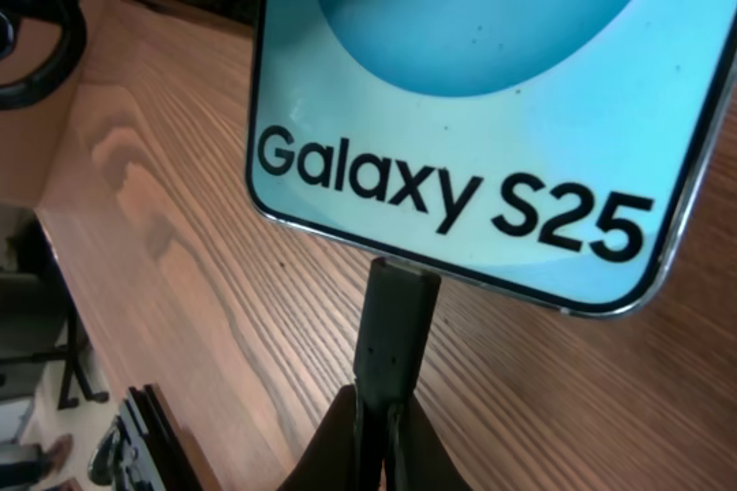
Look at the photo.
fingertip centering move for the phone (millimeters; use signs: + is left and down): [-15, -60]
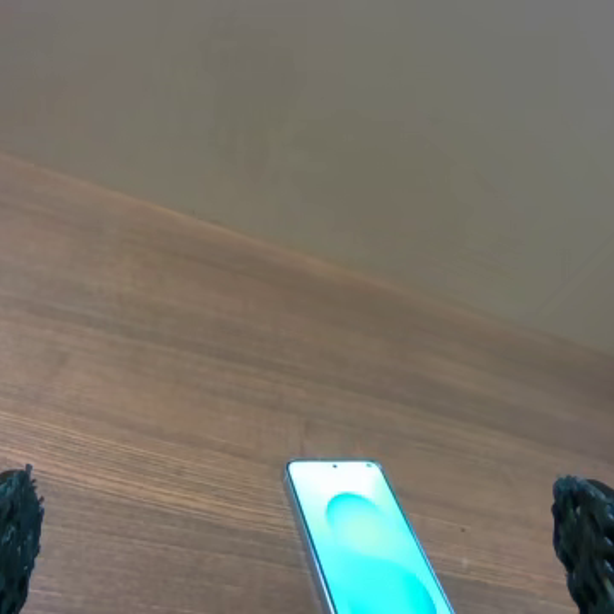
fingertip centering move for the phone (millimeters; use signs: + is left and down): [-34, 182]
